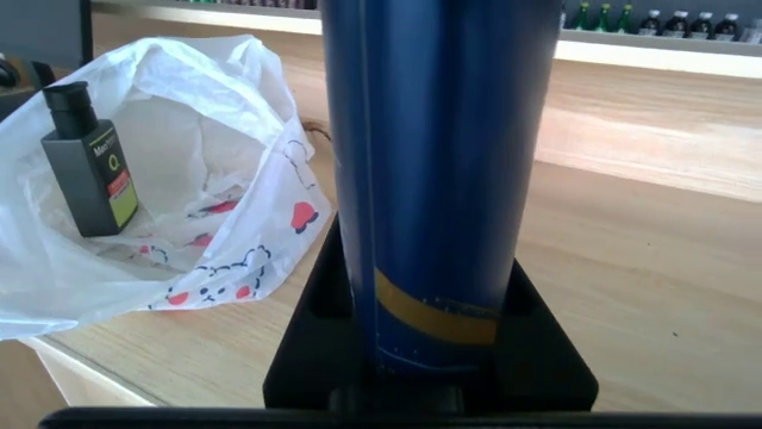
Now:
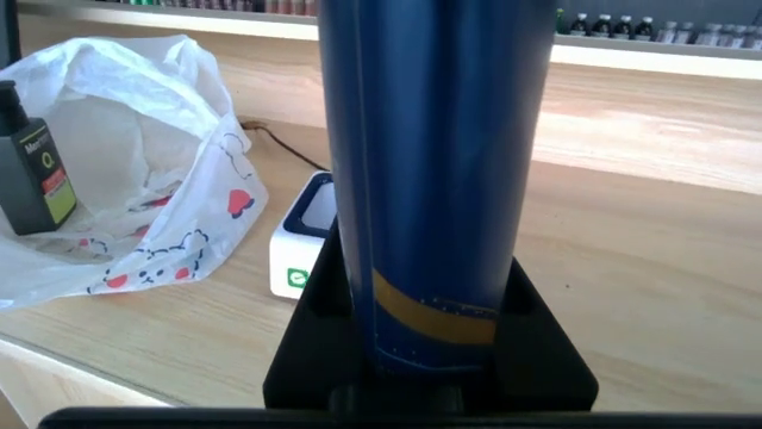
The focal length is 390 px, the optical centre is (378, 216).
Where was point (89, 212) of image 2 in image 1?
[150, 216]
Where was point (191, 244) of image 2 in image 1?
[253, 261]
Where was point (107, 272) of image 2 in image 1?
[170, 289]
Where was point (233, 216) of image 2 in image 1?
[297, 231]
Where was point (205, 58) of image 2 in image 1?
[269, 59]
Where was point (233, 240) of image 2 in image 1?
[295, 256]
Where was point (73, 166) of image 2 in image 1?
[136, 168]
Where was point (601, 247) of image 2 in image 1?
[709, 285]
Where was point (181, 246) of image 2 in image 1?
[243, 262]
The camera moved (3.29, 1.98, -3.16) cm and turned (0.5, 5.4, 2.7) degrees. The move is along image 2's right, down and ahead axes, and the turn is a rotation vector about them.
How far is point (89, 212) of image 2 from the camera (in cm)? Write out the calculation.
Same point in image 1: (150, 216)
Lens distortion: small
Without the rotation = (150, 216) rotated by (-0.5, -5.4, -2.7) degrees = (98, 232)
Disparity in y = 232 - 212 = 20 px
Pixels from centre = 232 - 216 = 16 px
Depth = (focal length * move down - pixels from centre * move ahead) / disparity = (390 * 1.98 - 16 * (-3.16)) / 20 = (772.2 - (-50.56)) / 20 = 822.76 / 20 = 41.1 cm
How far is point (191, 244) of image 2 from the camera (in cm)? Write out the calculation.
Same point in image 1: (253, 261)
Lens distortion: small
Without the rotation = (253, 261) rotated by (-0.5, -5.4, -2.7) degrees = (213, 273)
Disparity in y = 273 - 244 = 29 px
Pixels from centre = 273 - 216 = 57 px
Depth = (focal length * move down - pixels from centre * move ahead) / disparity = (390 * 1.98 - 57 * (-3.16)) / 29 = (772.2 - (-180.12)) / 29 = 952.32 / 29 = 32.8 cm
